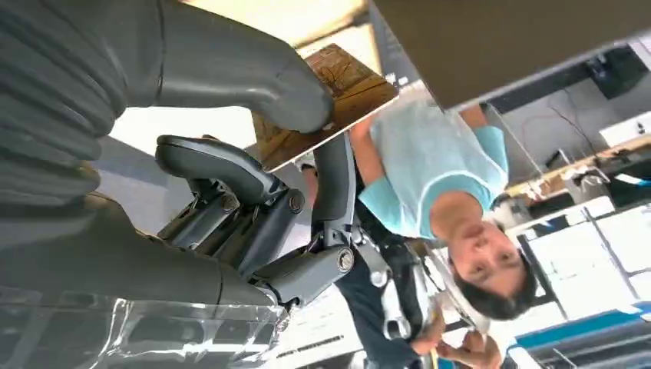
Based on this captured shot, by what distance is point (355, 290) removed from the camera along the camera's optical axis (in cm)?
219.3

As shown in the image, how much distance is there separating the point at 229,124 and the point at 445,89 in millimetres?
403

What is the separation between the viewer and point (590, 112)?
97.16 inches

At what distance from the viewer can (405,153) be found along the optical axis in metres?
0.95

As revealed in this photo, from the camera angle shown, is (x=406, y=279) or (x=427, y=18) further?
(x=406, y=279)

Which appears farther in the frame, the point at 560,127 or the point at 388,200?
the point at 560,127

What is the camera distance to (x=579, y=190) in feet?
8.45

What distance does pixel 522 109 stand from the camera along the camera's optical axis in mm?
2726

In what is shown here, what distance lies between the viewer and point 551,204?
2.69 metres

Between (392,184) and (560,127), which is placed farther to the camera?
(560,127)

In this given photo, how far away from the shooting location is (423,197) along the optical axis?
0.92 m

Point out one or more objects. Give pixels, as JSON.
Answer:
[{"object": "card", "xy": [359, 97]}]

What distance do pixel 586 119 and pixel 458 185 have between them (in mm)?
2310

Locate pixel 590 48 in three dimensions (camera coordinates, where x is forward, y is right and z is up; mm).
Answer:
(259, 209, 110)

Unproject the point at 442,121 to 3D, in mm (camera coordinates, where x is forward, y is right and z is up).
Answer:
(928, 326, 185)

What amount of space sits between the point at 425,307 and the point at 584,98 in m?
2.02

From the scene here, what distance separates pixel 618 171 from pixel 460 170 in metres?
2.29

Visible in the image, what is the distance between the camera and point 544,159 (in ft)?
8.62
